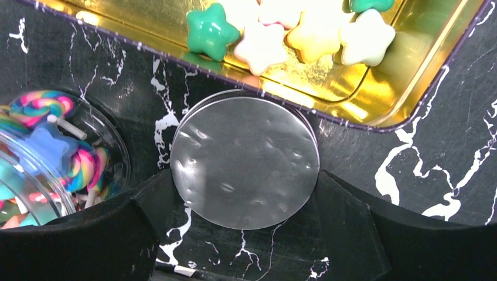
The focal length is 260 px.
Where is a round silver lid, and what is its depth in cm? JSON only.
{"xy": [245, 157], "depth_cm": 14.0}
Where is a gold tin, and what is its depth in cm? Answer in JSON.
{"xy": [366, 96], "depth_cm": 11.5}
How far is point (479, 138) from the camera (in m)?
0.14
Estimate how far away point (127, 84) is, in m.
0.13
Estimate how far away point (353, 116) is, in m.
0.09
